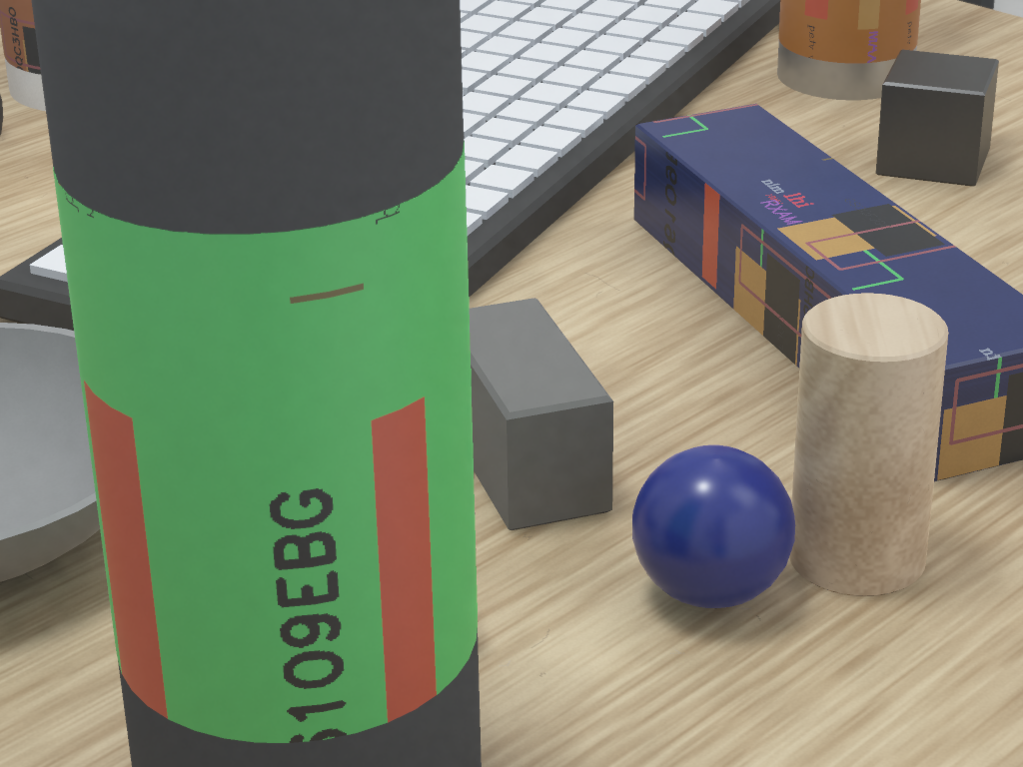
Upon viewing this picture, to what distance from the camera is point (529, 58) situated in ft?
2.657

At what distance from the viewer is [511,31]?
2.741ft

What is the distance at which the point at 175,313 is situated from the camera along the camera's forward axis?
370 millimetres

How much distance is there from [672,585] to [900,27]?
36.7cm

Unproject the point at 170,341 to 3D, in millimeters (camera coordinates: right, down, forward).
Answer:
(-60, -8, 373)

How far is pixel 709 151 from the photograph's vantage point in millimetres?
679

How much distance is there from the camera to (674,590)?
1.665 ft

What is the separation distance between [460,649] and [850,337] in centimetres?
13.1

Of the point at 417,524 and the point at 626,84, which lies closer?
the point at 417,524

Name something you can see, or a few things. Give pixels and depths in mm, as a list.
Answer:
- cylinder (866, 441): 501 mm
- ball (713, 526): 496 mm

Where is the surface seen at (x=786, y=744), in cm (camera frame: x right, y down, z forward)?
(6.2, 8.1, 47.4)

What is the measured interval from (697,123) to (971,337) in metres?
0.165

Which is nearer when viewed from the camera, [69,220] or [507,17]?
[69,220]

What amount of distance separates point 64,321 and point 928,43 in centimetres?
39.6

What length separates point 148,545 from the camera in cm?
40.1

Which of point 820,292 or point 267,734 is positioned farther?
point 820,292

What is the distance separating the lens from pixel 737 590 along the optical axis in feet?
1.650

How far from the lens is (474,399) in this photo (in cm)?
56.3
